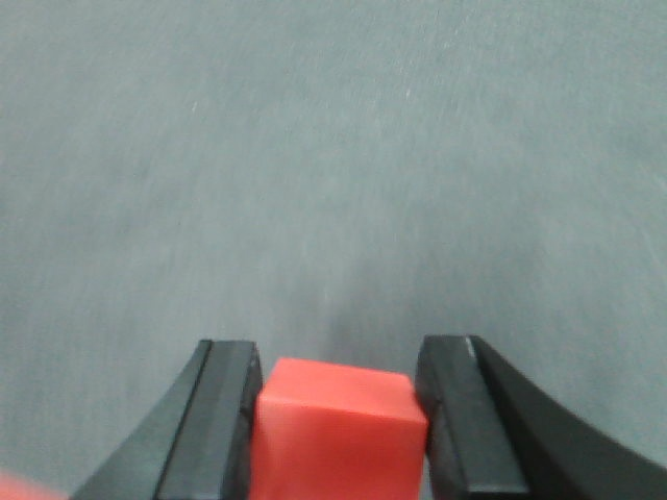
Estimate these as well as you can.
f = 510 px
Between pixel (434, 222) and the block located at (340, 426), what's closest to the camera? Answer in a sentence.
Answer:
For pixel (434, 222) versus the block located at (340, 426), closer to the camera is the block located at (340, 426).
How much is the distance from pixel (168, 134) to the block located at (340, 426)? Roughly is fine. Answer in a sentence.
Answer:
The straight-line distance between pixel (168, 134) and the block located at (340, 426) is 28 cm.
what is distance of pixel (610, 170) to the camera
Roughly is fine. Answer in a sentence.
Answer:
The scene depth at pixel (610, 170) is 33 cm.
